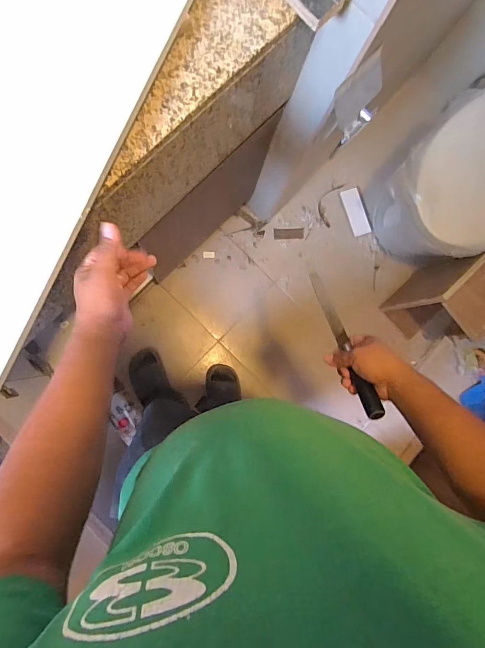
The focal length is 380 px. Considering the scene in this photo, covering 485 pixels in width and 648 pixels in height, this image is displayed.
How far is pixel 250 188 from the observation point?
4.503ft

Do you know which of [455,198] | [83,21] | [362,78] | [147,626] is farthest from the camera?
[455,198]

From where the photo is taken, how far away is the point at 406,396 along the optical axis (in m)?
0.492

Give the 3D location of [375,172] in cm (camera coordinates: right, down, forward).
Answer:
(51.0, -58.0, 146.6)

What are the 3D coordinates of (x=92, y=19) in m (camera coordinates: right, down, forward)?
(-0.202, -0.408, 0.515)

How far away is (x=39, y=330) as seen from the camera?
0.701m

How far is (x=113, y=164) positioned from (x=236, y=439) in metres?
0.382

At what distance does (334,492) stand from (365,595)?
0.223ft

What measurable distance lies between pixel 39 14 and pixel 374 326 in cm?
130.5

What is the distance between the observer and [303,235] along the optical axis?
1.460 metres

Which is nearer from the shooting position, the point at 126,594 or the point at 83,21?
the point at 126,594

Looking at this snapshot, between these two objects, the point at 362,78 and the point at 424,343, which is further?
the point at 424,343

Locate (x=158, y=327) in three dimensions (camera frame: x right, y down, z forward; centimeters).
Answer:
(-30.4, 1.3, 138.3)

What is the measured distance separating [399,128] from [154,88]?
3.926ft

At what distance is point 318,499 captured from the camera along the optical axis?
0.243 m

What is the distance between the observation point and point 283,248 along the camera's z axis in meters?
1.443

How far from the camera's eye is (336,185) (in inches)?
58.55

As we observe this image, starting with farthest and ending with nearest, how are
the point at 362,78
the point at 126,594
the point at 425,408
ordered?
the point at 362,78
the point at 425,408
the point at 126,594

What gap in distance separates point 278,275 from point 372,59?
2.696ft

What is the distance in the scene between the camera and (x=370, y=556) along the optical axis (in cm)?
20.3

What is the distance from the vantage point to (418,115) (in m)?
1.417

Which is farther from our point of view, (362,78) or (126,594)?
(362,78)

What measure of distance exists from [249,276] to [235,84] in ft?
2.912
